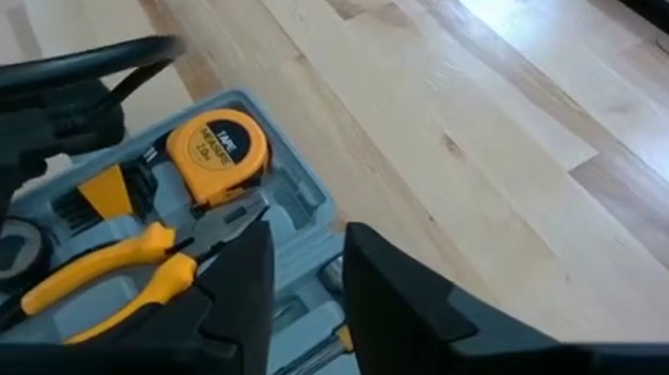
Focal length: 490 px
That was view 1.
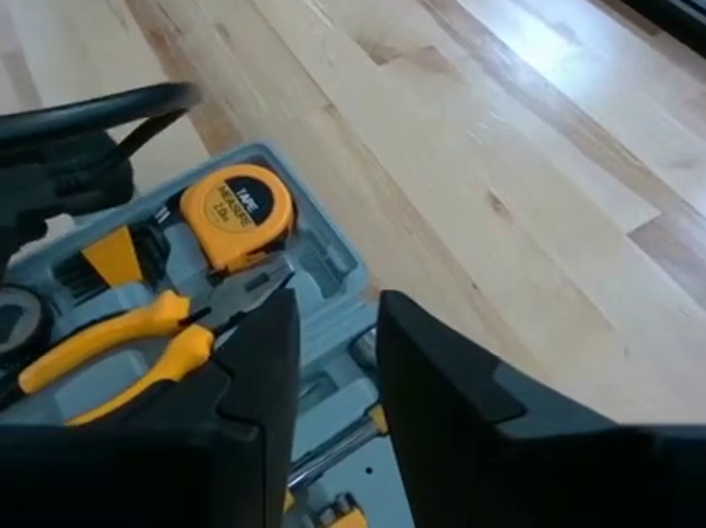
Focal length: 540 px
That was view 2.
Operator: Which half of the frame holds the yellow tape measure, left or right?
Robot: Left
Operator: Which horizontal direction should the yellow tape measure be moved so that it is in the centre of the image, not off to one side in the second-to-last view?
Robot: Right
